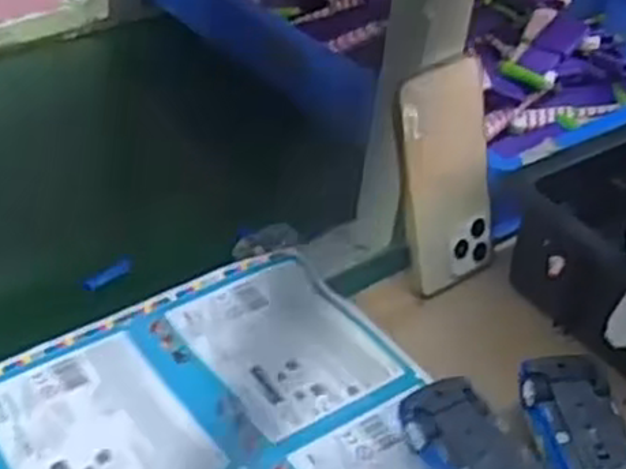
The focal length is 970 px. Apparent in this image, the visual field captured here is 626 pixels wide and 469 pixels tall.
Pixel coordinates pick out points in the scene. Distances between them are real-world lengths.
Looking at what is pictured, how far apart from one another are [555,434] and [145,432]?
0.810 ft

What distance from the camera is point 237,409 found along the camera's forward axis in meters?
0.615

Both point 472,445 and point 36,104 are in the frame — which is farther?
point 36,104

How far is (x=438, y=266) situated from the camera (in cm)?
71.9

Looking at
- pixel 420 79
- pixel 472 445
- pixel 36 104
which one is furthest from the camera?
pixel 36 104

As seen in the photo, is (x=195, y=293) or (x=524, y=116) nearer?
(x=195, y=293)

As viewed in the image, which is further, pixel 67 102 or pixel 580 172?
pixel 67 102

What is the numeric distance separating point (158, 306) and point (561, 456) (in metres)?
0.288

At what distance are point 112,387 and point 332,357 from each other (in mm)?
150

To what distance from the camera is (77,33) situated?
100.3cm

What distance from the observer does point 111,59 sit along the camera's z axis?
3.287ft

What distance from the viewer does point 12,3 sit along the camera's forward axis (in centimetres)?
102.7

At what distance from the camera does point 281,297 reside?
701 millimetres

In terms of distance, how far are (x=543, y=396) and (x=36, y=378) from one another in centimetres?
32.1

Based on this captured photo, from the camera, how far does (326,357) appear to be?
2.183ft

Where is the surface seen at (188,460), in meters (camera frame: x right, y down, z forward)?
(-0.075, 0.136, 0.582)

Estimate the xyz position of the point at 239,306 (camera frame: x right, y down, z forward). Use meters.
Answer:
(-0.053, 0.051, 0.691)

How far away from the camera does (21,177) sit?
3.269 ft

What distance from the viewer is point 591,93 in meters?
0.890

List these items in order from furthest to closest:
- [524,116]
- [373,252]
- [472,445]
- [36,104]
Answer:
[36,104] > [524,116] > [373,252] > [472,445]

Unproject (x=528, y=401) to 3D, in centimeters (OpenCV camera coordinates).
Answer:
(13.2, 10.3, 60.3)

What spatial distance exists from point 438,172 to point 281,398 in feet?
0.639

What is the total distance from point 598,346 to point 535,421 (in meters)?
0.109
